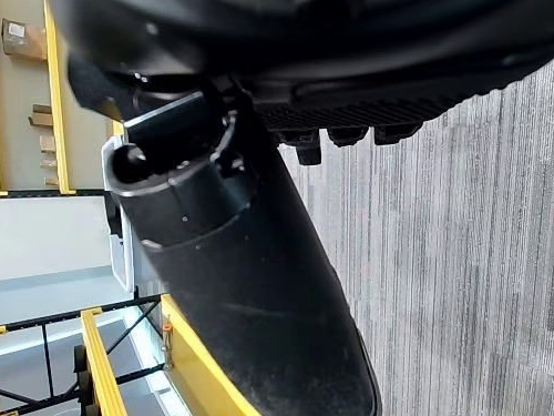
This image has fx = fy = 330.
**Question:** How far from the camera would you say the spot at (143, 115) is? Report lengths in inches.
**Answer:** roughly 2.6 inches

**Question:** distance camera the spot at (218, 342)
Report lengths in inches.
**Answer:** roughly 2.8 inches

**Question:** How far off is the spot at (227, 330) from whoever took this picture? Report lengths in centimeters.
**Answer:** roughly 6.8 centimeters

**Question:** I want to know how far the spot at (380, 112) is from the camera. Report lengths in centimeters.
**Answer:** roughly 8.2 centimeters

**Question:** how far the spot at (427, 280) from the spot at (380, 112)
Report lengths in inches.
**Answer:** roughly 29.0 inches

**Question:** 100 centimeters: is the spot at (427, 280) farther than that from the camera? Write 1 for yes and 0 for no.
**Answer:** 0

